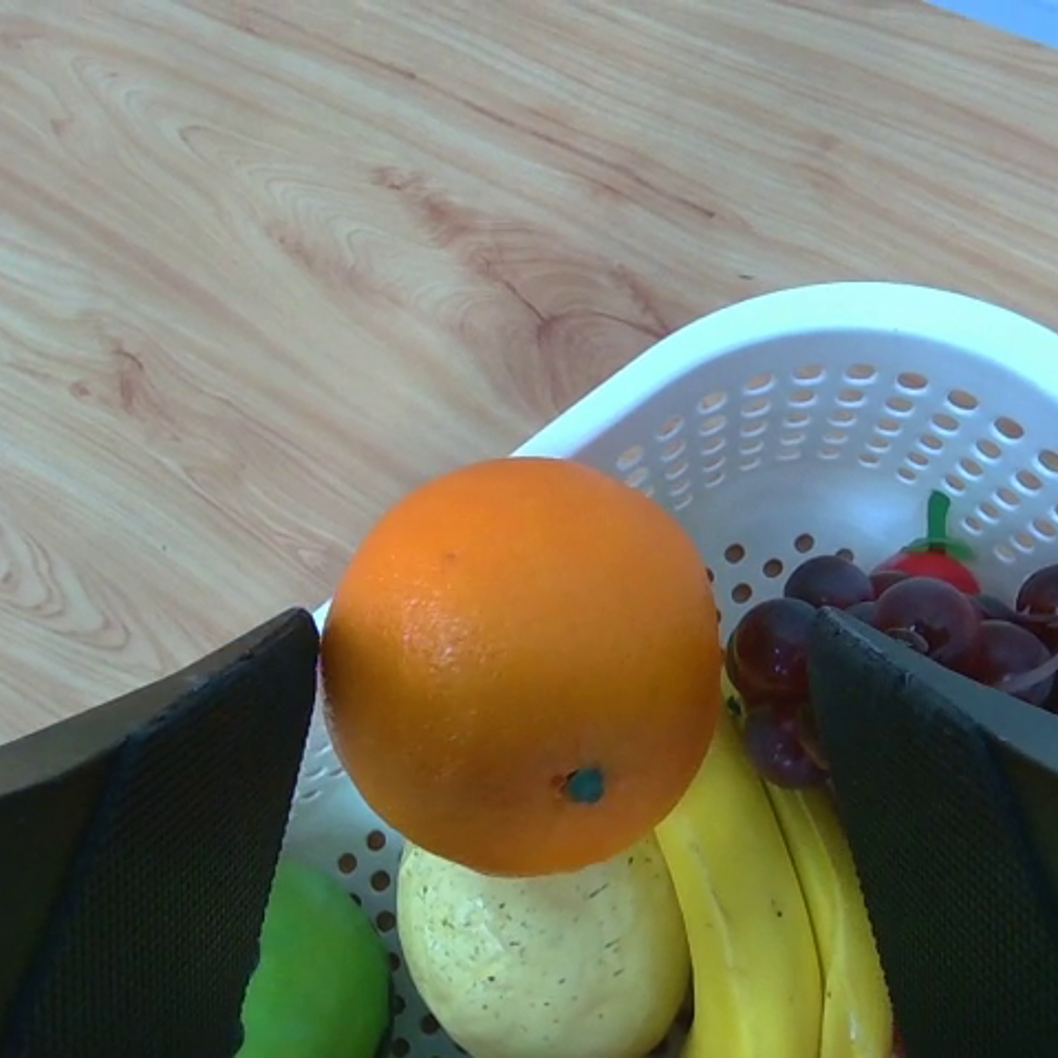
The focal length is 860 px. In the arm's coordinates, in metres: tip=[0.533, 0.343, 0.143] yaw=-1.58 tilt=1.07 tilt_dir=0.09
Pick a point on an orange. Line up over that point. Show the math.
Orange: at (523, 649)
Where the gripper would land: (563, 641)
Offset right in the image ~ -0.002 m
Offset up in the image ~ -0.002 m
Image right, in the arm's axes = (cos(yaw), sin(yaw)) = (cos(-1.58), sin(-1.58)) = (-0.009, -1.000)
Image up, in the arm's axes = (-sin(yaw), cos(yaw)) = (1.000, -0.009)
Move = offset right * image right + offset up * image up = -0.002 * (-0.009, -1.000) + (-0.002) * (1.000, -0.009) = (-0.002, 0.002) m
Target = tip + move = (0.533, 0.343) + (-0.002, 0.002) = (0.531, 0.345) m
Distance to move = sqrt((-0.002)**2 + 0.002**2) = 0.003 m
Lined up already (within 0.02 m)? 0.003 < 0.02, so yes
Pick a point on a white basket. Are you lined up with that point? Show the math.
White basket: at (796, 419)
Where the gripper would land: (563, 641)
Offset right in the image ~ 0.047 m
Offset up in the image ~ 0.061 m
Image right, in the arm's axes = (cos(yaw), sin(yaw)) = (cos(-1.58), sin(-1.58)) = (-0.009, -1.000)
Image up, in the arm's axes = (-sin(yaw), cos(yaw)) = (1.000, -0.009)
Move = offset right * image right + offset up * image up = 0.047 * (-0.009, -1.000) + 0.061 * (1.000, -0.009) = (0.061, -0.048) m
Target = tip + move = (0.533, 0.343) + (0.061, -0.048) = (0.594, 0.295) m
Distance to move = sqrt(0.061**2 + (-0.048)**2) = 0.078 m
Lined up (within 0.02 m)? 0.078 >= 0.02, so no
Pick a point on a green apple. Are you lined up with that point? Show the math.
Green apple: at (318, 992)
Where the gripper would land: (563, 641)
Offset right in the image ~ -0.072 m
Offset up in the image ~ -0.081 m
Image right, in the arm's axes = (cos(yaw), sin(yaw)) = (cos(-1.58), sin(-1.58)) = (-0.009, -1.000)
Image up, in the arm's axes = (-sin(yaw), cos(yaw)) = (1.000, -0.009)
Move = offset right * image right + offset up * image up = -0.072 * (-0.009, -1.000) + (-0.081) * (1.000, -0.009) = (-0.080, 0.073) m
Target = tip + move = (0.533, 0.343) + (-0.080, 0.073) = (0.453, 0.416) m
Distance to move = sqrt((-0.080)**2 + 0.073**2) = 0.108 m
Lined up (within 0.02 m)? 0.108 >= 0.02, so no
